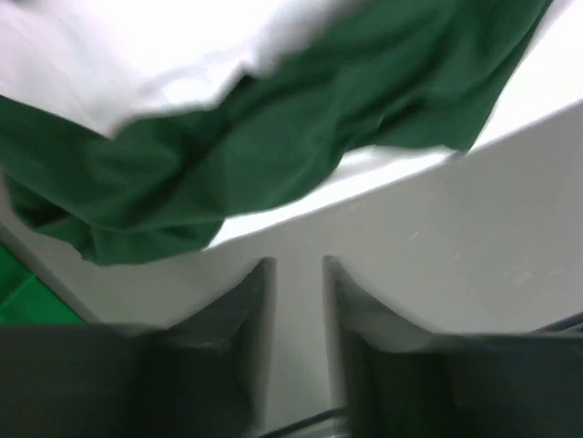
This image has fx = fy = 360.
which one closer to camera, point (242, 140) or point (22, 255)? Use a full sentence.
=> Of point (242, 140) and point (22, 255), the camera is closer to point (242, 140).
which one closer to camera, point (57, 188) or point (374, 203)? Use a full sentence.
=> Of point (57, 188) and point (374, 203), the camera is closer to point (57, 188).
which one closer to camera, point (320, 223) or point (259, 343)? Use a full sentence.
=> Of point (320, 223) and point (259, 343), the camera is closer to point (259, 343).
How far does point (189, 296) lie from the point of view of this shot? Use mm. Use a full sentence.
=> Judging by eye, point (189, 296) is 268mm from the camera.
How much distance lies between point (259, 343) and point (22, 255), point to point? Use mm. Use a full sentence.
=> The vector from point (259, 343) to point (22, 255) has a length of 218mm.
